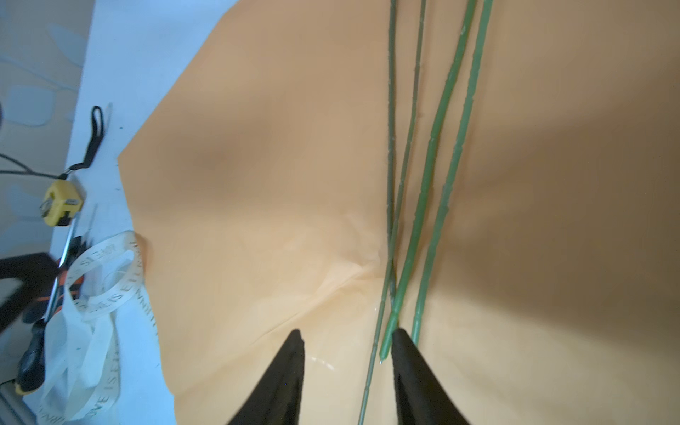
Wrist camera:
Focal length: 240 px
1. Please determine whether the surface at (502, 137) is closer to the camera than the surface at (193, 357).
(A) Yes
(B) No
A
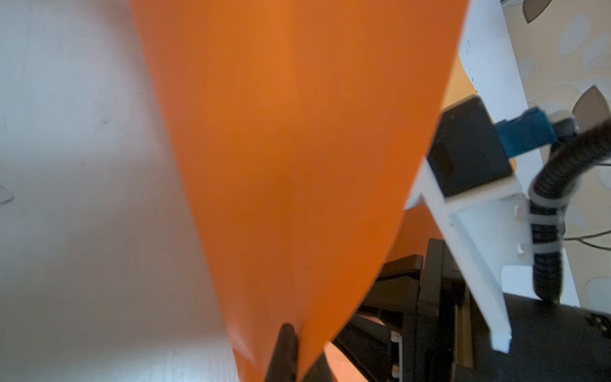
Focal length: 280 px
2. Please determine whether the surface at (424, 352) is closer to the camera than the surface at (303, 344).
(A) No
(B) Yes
A
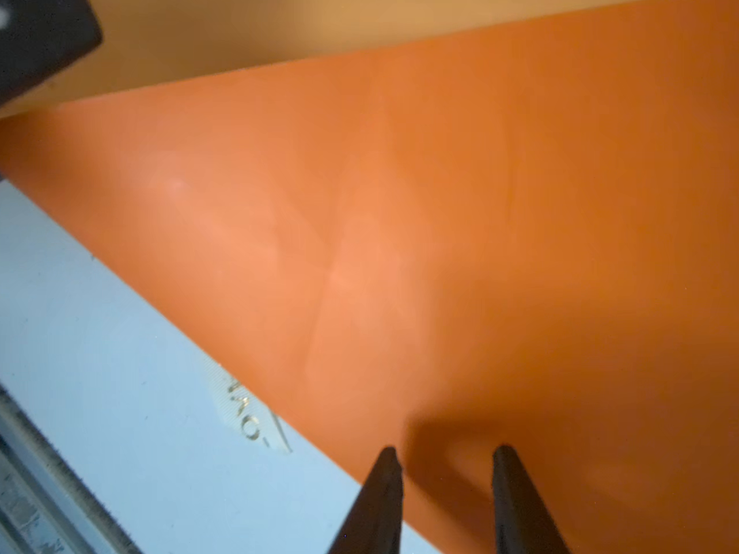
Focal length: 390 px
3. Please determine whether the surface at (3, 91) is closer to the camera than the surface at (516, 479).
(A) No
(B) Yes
A
